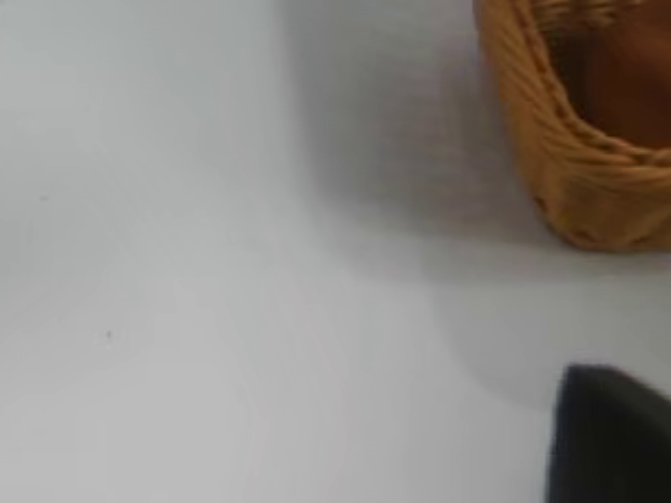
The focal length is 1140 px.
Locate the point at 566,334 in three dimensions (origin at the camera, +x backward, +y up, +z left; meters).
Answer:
(-0.431, -0.030, -0.084)

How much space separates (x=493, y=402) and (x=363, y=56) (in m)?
0.19

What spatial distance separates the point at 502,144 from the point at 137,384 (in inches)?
7.65

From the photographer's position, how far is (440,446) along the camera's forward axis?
0.40 meters

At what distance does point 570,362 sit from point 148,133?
0.634ft

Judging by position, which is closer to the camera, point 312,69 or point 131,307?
point 131,307

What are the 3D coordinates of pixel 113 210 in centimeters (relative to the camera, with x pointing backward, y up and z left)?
(-44.6, 1.6, 8.8)

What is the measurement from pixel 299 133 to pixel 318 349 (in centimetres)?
11.2

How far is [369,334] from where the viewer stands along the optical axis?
42.2 cm

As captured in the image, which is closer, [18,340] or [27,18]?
[18,340]

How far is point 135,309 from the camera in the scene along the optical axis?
1.365ft

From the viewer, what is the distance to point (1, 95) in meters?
0.48

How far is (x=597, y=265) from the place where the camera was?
454 millimetres

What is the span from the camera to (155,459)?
1.237ft

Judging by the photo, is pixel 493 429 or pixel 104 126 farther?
pixel 104 126

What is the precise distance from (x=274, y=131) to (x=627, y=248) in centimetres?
15.0

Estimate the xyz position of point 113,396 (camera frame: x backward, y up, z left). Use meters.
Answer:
(-0.392, -0.050, 0.077)

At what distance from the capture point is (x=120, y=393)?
392 mm

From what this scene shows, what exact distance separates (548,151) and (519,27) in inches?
2.49

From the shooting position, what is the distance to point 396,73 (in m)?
0.52

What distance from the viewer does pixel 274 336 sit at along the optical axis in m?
0.42
